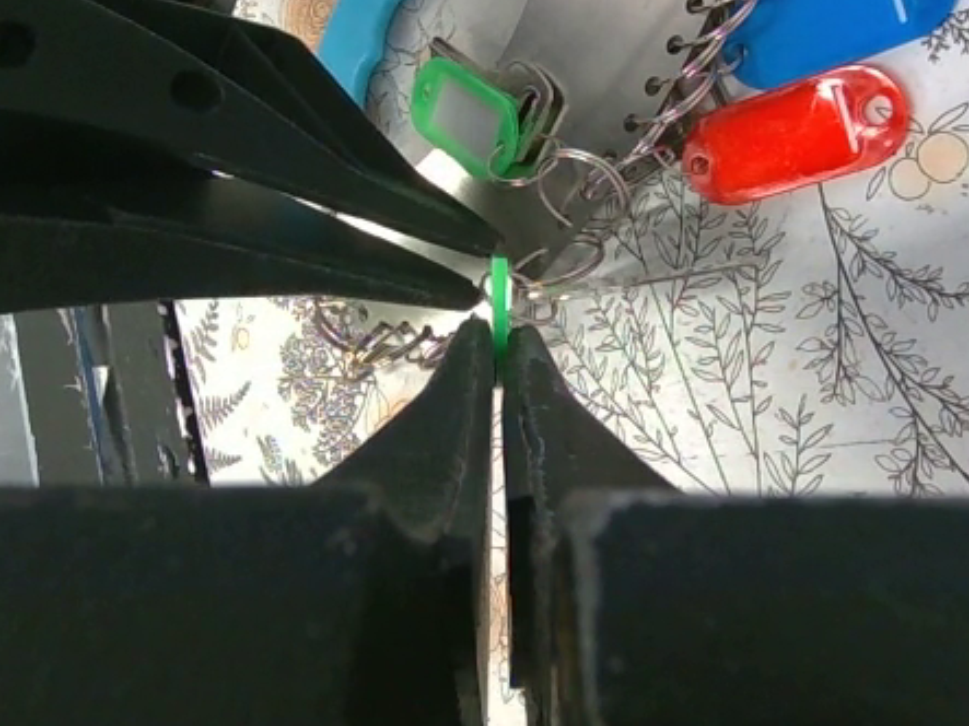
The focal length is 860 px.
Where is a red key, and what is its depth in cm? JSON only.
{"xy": [827, 127], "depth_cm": 17.9}
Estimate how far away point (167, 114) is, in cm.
15.3
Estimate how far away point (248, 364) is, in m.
0.305
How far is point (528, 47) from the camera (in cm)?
21.7
